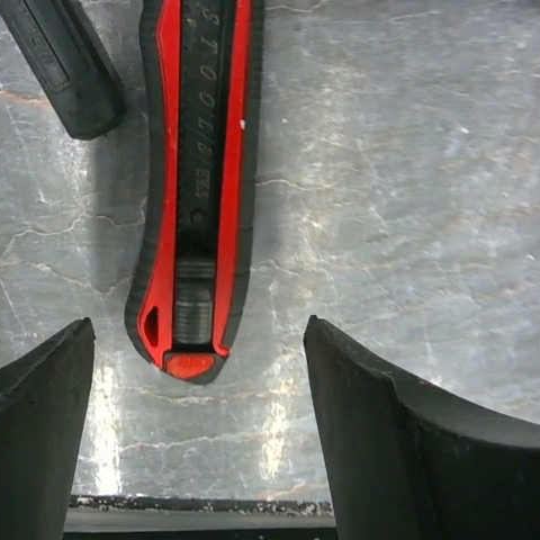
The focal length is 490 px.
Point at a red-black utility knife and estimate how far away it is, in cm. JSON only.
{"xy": [200, 34], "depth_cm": 12.7}
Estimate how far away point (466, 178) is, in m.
0.162
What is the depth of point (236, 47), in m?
0.126
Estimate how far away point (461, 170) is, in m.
0.160
